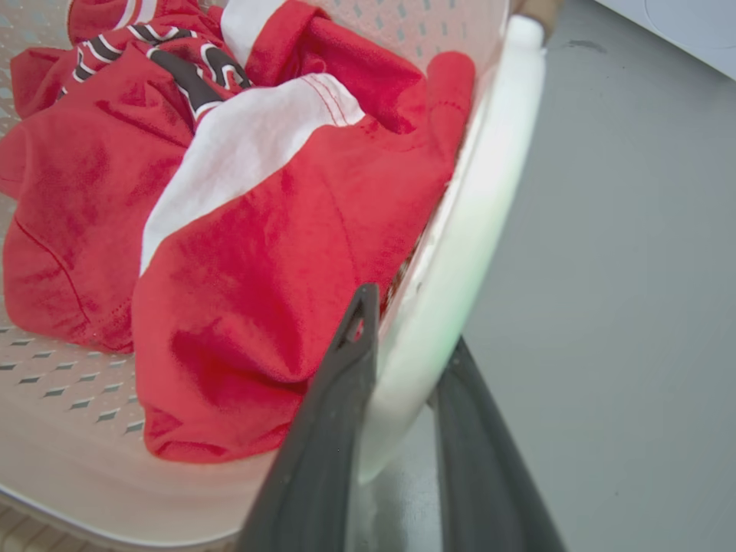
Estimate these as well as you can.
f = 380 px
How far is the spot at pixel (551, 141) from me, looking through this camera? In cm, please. 41.8cm
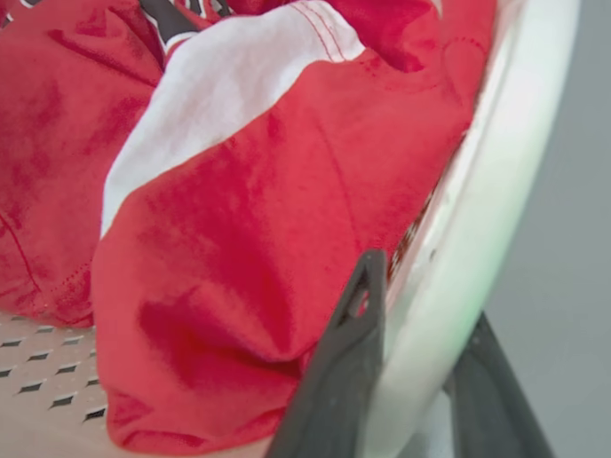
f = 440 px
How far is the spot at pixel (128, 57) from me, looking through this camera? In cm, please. 18.4cm
